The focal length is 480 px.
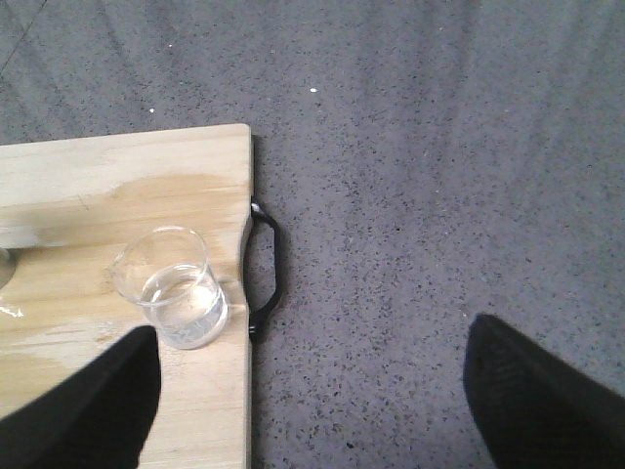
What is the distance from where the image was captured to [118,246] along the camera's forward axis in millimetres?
329

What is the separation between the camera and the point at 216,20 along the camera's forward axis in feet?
1.79

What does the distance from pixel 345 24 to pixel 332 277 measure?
1.063 feet

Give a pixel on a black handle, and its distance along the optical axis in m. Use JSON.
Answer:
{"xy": [277, 264], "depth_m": 0.322}

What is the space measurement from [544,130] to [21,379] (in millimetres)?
412

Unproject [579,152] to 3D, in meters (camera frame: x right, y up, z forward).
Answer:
(0.208, 0.056, 0.380)

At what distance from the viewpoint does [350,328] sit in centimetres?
29.8

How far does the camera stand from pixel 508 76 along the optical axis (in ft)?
1.47

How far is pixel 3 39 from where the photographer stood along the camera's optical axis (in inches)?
21.50

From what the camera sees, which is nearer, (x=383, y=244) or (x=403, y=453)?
(x=403, y=453)

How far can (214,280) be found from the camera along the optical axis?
266mm

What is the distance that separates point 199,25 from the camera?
21.27 inches

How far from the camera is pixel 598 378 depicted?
0.27 m

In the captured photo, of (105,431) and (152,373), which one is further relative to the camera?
(152,373)

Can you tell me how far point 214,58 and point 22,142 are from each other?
0.20m

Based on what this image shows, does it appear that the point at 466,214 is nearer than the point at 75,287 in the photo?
No

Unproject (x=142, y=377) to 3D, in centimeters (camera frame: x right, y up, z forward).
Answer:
(-3.7, -3.3, 10.3)

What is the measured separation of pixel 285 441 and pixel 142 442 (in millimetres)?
170
